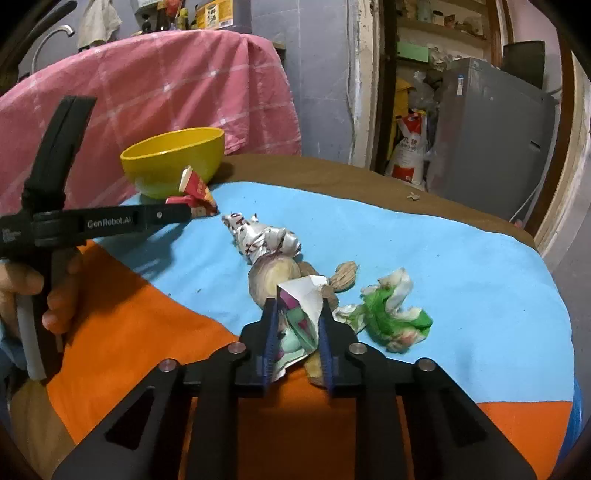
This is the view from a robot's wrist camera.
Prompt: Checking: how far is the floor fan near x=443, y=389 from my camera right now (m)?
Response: floor fan not found

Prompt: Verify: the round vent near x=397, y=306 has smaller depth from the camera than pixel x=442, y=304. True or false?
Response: not found

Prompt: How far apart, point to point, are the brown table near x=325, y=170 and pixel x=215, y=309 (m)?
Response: roughly 0.194 metres

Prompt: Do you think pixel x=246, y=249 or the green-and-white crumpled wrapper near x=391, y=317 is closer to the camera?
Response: the green-and-white crumpled wrapper near x=391, y=317

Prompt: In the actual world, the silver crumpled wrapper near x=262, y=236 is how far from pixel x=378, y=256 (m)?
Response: roughly 0.085 metres

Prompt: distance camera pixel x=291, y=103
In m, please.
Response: roughly 0.497 metres

